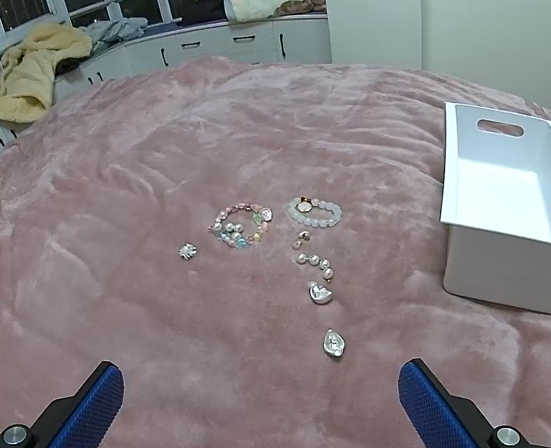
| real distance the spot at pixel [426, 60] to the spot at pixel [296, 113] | 97.5 cm |
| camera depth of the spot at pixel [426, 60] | 125.2 cm |
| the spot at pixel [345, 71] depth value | 82.5 cm |
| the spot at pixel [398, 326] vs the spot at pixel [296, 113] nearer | The spot at pixel [398, 326] |
